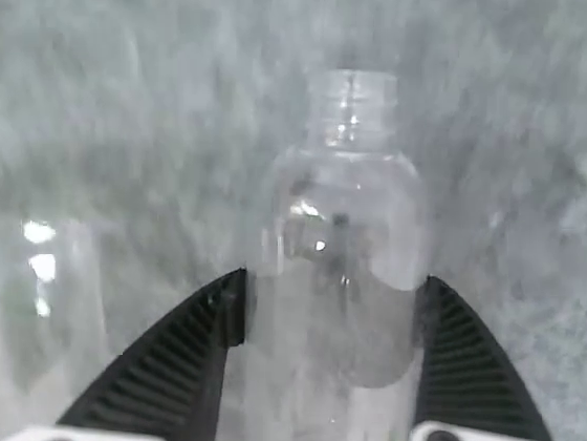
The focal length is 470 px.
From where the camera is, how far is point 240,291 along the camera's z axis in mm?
121

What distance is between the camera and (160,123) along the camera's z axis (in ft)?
0.384

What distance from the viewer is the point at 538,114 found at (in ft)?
0.402

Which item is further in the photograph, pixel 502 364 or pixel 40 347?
pixel 40 347

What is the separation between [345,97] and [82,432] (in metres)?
0.089

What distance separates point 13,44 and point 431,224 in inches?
4.41

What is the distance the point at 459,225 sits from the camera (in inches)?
5.11

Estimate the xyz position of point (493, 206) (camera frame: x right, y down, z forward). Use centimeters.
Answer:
(5.5, -0.4, 12.9)

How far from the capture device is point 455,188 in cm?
12.7

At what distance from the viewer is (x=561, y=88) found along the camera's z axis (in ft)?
0.397

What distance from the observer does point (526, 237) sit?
13.2 cm

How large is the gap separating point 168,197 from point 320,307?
1.92 inches

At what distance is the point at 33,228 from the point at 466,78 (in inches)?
4.61

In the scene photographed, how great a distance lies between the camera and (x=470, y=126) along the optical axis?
122 millimetres

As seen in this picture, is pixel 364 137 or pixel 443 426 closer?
pixel 443 426

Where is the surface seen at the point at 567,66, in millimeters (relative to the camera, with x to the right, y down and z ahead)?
(70, -39, 119)

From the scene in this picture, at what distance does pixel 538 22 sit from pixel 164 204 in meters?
0.105

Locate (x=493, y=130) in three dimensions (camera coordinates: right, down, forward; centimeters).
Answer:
(5.2, -2.3, 12.3)

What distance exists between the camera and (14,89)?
0.113m

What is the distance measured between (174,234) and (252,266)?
0.074ft

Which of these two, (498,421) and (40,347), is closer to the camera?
(498,421)
